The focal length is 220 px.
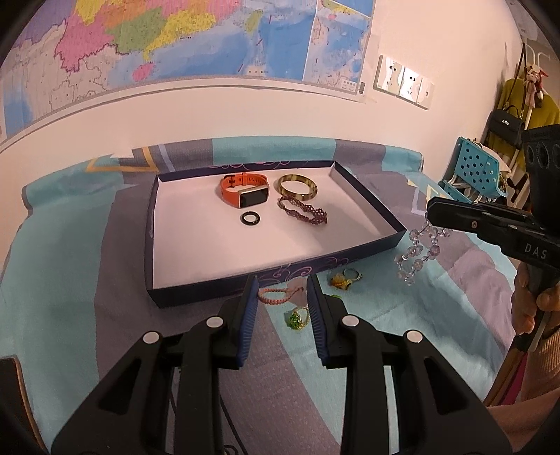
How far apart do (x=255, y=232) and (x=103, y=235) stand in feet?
0.651

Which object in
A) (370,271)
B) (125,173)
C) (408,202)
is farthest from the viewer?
(408,202)

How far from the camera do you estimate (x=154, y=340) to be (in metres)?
0.062

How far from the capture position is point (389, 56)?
32.5 centimetres

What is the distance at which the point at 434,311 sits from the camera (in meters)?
0.193

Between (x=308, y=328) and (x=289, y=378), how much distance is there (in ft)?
0.164

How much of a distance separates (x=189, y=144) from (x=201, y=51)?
0.162m

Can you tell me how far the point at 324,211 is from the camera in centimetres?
29.8

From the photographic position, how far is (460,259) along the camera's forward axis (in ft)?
0.870

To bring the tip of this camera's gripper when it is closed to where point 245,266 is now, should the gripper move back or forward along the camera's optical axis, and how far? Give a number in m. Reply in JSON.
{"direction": "forward", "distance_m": 0.080}

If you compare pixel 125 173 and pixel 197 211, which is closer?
pixel 197 211

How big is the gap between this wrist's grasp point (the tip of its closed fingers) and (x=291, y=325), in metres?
0.068

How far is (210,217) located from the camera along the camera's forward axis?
0.254m

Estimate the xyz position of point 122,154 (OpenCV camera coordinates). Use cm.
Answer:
(-26.9, -12.2, 27.6)

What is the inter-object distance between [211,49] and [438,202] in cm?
36.1

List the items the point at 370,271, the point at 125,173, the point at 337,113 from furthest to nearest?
1. the point at 337,113
2. the point at 125,173
3. the point at 370,271

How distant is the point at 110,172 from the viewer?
276mm

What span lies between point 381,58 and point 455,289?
474mm

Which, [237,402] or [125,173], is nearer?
[237,402]

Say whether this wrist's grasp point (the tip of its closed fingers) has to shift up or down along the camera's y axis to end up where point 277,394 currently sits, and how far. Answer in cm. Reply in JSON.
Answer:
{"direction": "down", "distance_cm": 9.2}

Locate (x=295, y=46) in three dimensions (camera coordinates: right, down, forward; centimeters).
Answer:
(2.5, -31.4, 27.9)

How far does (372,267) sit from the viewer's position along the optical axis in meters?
0.236

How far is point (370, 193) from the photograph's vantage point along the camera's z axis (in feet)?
0.997

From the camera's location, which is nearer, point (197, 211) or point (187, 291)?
point (187, 291)

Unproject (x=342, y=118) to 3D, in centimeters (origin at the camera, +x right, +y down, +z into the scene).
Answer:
(13.3, -23.4, 41.4)

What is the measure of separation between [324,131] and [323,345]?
433 mm

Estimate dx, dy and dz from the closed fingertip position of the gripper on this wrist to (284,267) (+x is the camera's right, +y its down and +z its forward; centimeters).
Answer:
(0.3, 0.1, 5.3)
